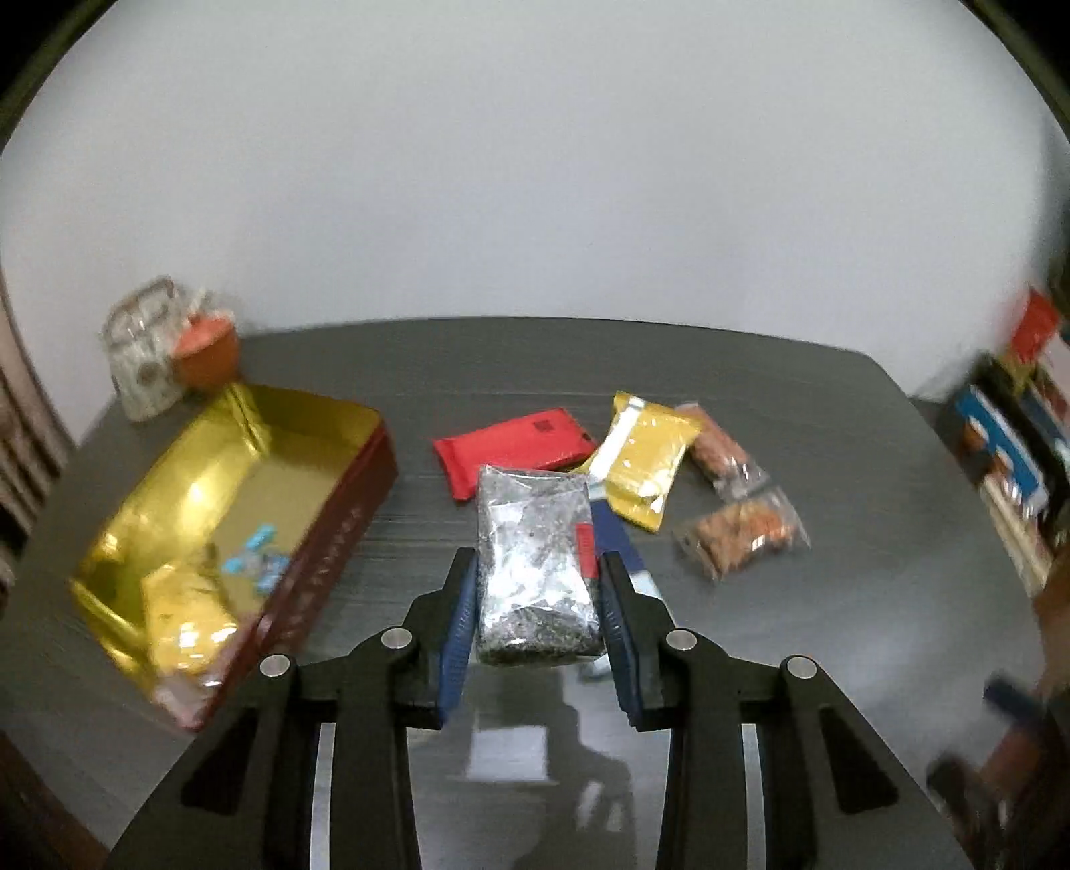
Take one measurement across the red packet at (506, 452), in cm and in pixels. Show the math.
Actual size ~ 11.4 cm
Opposite edges: (445, 473), (583, 427)
Size in the image = sqrt((583 - 445)**2 + (473 - 427)**2) = 145 px
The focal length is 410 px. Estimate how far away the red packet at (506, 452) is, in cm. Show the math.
Distance from the camera = focal length * actual size / size in the image = 410 * 11.4 / 145 = 32.2 cm
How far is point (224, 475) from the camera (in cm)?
27.8
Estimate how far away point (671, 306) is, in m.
0.481
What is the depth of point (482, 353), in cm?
42.0
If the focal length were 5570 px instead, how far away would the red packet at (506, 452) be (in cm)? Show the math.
Distance from the camera = focal length * actual size / size in the image = 5570 * 11.4 / 145 = 437.9 cm
